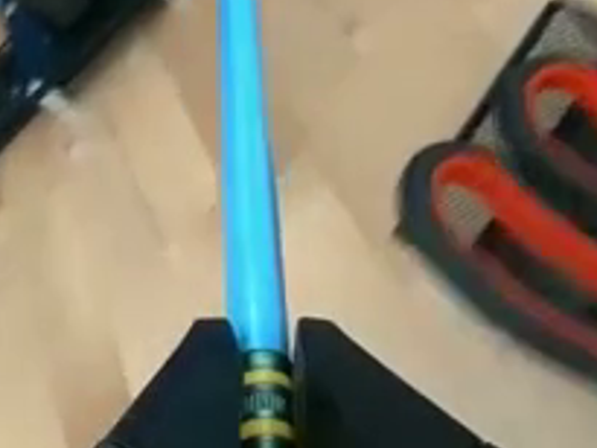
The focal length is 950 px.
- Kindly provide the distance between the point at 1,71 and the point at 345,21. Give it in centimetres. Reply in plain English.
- Estimated: 28 centimeters.
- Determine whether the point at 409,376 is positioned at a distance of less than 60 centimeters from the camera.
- Yes.
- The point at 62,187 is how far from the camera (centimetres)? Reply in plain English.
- The depth is 57 centimeters.
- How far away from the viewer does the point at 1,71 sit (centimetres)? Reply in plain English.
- I'd estimate 65 centimeters.
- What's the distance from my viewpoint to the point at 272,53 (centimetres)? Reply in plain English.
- Looks like 50 centimeters.
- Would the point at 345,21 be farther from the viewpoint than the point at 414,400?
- Yes.
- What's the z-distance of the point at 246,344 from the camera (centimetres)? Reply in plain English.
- It's about 10 centimeters away.
